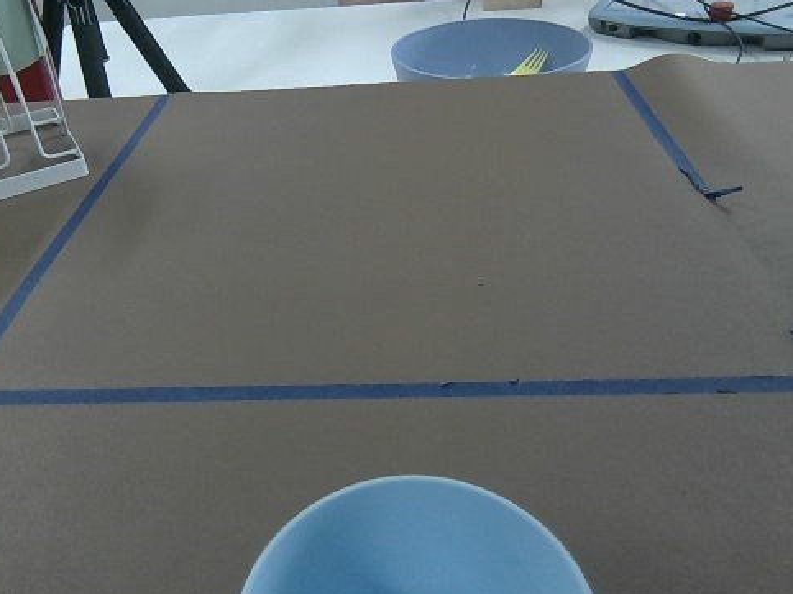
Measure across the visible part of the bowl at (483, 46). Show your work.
True size ≈ 19.8 cm
Opposite edges: (391, 53), (589, 41)
Size in pixels = √((589 - 391)² + (53 - 41)²) = 198 px
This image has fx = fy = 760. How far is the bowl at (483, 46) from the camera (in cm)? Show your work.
Distance from the camera = focal length × true size / size in pixels = 760 × 19.8 / 198 = 76.0 cm
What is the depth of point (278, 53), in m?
1.111
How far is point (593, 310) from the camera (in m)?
0.383
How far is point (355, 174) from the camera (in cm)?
53.4
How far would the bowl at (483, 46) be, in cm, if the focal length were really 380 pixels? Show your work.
Distance from the camera = focal length × true size / size in pixels = 380 × 19.8 / 198 = 38.0 cm
